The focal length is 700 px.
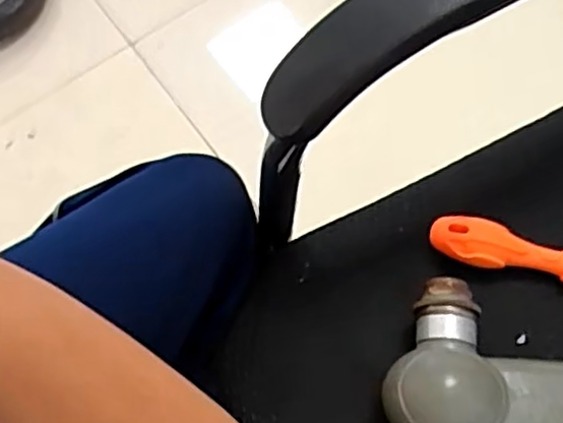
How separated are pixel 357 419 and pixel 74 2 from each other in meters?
0.989

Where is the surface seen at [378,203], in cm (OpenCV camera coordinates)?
(7.8, -0.6, 55.4)

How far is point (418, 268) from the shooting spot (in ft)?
1.666

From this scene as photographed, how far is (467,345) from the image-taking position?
447 mm

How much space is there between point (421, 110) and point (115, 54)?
2.673 ft

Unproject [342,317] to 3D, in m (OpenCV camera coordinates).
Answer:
(0.045, 0.076, 0.502)

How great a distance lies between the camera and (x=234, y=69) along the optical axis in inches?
49.12

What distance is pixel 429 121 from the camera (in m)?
0.531

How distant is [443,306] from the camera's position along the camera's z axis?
1.491 feet

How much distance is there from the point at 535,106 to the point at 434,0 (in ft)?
0.827

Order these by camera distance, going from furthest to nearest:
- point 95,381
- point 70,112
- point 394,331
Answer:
point 70,112 > point 394,331 > point 95,381

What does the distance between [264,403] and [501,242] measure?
199 mm

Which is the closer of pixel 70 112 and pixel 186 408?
pixel 186 408

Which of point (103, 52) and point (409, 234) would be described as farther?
point (103, 52)

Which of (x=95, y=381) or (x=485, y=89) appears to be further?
(x=485, y=89)

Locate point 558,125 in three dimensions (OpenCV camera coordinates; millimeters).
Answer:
(233, -72, 574)

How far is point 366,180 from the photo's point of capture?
1.776 ft

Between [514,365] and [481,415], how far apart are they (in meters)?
0.048

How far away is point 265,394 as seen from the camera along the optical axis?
1.581 feet

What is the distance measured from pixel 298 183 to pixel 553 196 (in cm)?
20.4

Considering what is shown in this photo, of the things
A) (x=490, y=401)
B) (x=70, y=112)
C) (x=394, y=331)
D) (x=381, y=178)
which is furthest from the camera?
(x=70, y=112)

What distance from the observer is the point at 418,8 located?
35.6 cm

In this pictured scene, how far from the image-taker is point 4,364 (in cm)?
28.6
